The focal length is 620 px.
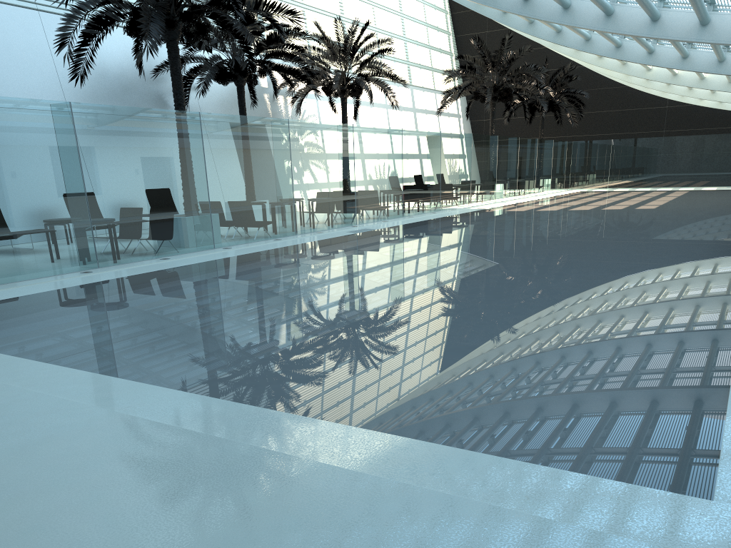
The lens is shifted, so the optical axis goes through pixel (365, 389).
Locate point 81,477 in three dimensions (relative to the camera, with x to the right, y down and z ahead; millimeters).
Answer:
(-1482, 460, 3251)

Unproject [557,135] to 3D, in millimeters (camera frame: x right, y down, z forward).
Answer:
(11600, -15312, 37525)

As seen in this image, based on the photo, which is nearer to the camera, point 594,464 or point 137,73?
point 594,464

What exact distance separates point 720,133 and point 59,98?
3248cm

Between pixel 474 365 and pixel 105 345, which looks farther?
pixel 105 345

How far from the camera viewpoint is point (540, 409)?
407 centimetres

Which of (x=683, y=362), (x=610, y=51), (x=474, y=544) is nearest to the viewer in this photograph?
(x=474, y=544)

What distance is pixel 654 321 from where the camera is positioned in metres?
6.20

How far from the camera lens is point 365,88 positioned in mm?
22425

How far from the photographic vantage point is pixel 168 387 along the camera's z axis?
15.5ft

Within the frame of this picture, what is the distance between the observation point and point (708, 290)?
7.55m

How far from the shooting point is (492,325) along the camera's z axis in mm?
6244

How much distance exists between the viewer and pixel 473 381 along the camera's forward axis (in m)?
4.64

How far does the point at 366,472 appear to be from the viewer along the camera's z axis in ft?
10.7

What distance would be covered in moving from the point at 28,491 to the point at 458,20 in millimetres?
42971

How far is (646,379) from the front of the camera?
4.55m

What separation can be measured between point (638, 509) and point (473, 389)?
178cm

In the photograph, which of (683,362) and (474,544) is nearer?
(474,544)

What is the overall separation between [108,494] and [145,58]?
787 inches

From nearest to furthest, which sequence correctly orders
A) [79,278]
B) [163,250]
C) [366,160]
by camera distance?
[79,278] < [163,250] < [366,160]

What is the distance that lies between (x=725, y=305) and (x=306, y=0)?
25581 mm

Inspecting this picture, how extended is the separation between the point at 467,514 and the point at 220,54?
2325cm

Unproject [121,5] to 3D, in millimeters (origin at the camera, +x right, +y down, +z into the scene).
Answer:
(-5122, -8081, 13077)
